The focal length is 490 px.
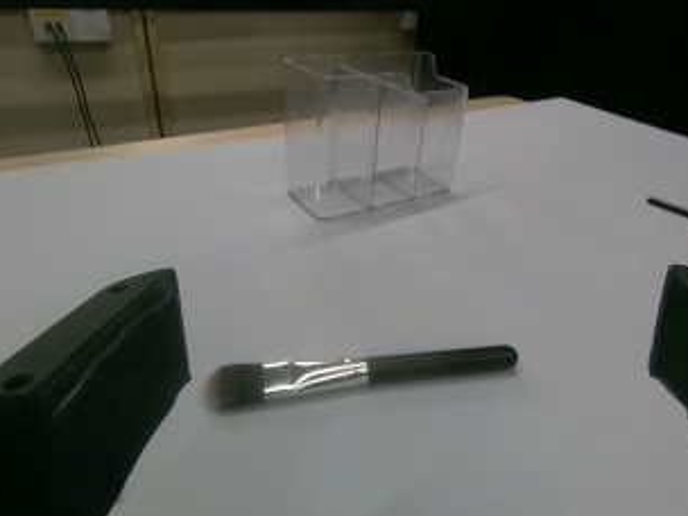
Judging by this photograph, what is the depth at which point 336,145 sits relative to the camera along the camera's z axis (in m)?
0.324

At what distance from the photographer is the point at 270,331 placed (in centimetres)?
25.1

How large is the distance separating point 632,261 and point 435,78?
20.0cm

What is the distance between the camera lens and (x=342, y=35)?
169.1cm

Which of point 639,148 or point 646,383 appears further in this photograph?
point 639,148

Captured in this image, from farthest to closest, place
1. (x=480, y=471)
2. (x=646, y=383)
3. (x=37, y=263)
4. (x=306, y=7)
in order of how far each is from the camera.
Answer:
(x=306, y=7) > (x=37, y=263) > (x=646, y=383) > (x=480, y=471)

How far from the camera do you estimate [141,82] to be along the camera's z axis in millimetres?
1401

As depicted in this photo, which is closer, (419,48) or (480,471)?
(480,471)

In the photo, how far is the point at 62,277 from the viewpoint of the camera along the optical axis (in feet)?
0.931

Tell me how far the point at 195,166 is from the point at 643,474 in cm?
37.9

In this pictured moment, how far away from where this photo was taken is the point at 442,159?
381mm

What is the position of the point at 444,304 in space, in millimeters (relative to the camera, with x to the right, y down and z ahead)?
(57, 26, 276)

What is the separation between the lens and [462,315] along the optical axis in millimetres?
268

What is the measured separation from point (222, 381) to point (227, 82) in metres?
1.496

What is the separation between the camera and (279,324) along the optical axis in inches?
10.07

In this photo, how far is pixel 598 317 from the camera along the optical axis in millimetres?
270

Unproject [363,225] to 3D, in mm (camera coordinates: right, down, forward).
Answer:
(14, -23, 350)

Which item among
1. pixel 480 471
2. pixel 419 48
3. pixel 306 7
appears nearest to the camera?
pixel 480 471

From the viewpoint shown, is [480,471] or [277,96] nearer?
[480,471]

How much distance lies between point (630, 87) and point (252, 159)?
100.6 centimetres

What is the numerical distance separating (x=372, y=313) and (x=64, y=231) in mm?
209

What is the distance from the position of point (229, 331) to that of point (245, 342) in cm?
1.2

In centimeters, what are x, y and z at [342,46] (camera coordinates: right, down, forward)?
(-0.3, -74.2, 171.4)
